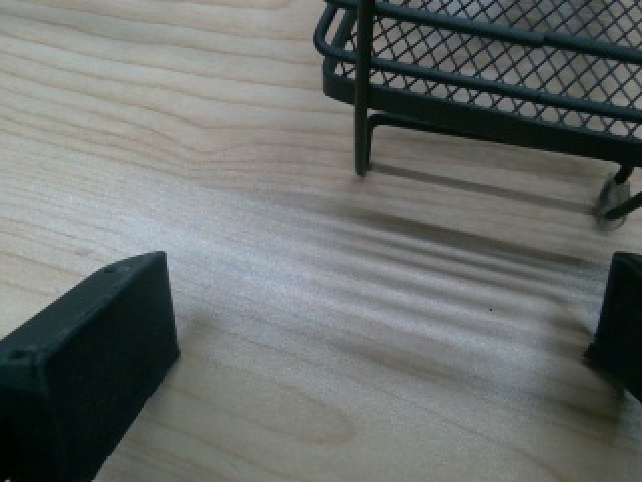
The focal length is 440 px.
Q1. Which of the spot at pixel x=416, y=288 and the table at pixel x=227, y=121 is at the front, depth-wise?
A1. spot at pixel x=416, y=288

